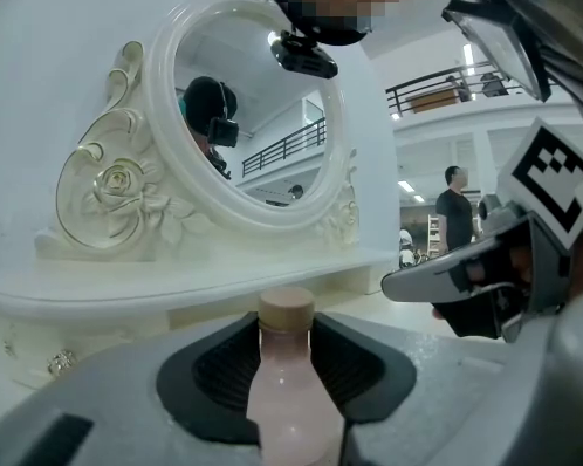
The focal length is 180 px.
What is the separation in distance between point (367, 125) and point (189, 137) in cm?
74.9

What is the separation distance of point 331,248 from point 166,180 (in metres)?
0.40

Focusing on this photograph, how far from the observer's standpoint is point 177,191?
0.22 meters

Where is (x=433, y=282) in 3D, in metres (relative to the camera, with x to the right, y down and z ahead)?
(0.108, 0.038, 0.111)

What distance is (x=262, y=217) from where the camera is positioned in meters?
0.30

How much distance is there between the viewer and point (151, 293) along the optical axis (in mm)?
105

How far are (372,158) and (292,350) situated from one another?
2.642 feet

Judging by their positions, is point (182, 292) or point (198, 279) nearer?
point (182, 292)

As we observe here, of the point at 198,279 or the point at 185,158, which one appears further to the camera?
the point at 185,158

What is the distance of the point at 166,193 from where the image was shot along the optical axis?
0.684 ft

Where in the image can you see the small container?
[287,399]

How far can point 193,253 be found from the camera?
242mm

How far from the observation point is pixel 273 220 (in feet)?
1.05

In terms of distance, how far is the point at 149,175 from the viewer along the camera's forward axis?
0.614 feet

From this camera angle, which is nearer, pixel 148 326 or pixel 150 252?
pixel 148 326

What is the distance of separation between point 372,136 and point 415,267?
0.81 m

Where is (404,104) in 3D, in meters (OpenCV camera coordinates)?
(2.236, -2.489, 2.655)

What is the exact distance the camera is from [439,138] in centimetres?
214.6
